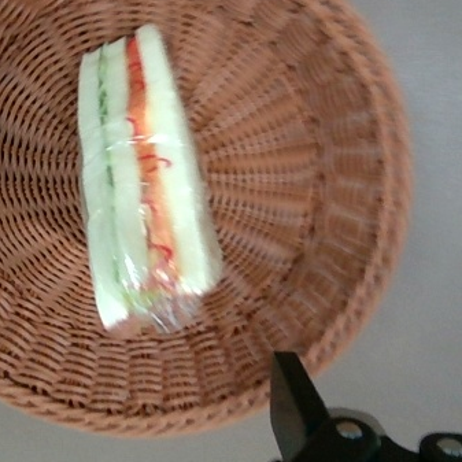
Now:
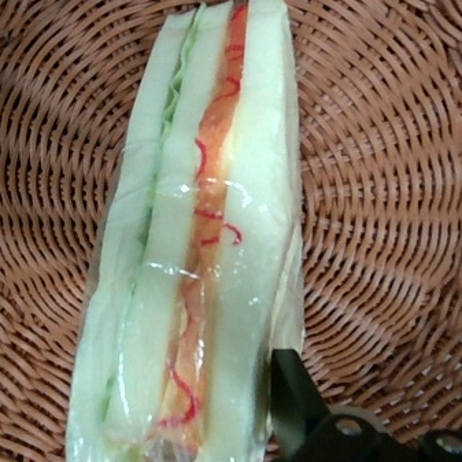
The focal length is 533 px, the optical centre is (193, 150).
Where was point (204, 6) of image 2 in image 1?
[107, 43]
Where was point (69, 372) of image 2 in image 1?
[62, 327]
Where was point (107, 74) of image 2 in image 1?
[49, 102]
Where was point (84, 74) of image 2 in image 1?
[33, 105]
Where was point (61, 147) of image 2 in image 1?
[26, 159]
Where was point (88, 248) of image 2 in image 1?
[59, 228]
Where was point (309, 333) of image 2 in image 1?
[228, 260]
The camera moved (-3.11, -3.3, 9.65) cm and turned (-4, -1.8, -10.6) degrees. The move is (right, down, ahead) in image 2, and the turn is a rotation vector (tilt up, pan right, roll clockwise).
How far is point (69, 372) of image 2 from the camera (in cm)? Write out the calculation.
Same point in image 1: (62, 327)
Lens distortion: small
Without the rotation = (62, 327) rotated by (4, 1.8, 10.6) degrees = (56, 261)
Disparity in y = 261 - 372 = -111 px
Pixels from centre = 261 - 150 = 111 px
Depth = (focal length × move down - pixels from centre × move ahead) / disparity = (533 × (-3.3) - 111 × 9.65) / (-111) = (-1758.9 - 1071.15) / (-111) = -2830.05 / (-111) = 25.5 cm
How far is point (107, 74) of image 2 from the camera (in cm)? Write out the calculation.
Same point in image 1: (49, 102)
Lens distortion: small
Without the rotation = (49, 102) rotated by (4, 1.8, 10.6) degrees = (80, 41)
Disparity in y = 41 - 74 = -33 px
Pixels from centre = 41 - 150 = -109 px
Depth = (focal length × move down - pixels from centre × move ahead) / disparity = (533 × (-3.3) - (-109) × 9.65) / (-33) = (-1758.9 - (-1051.85)) / (-33) = -707.05 / (-33) = 21.4 cm
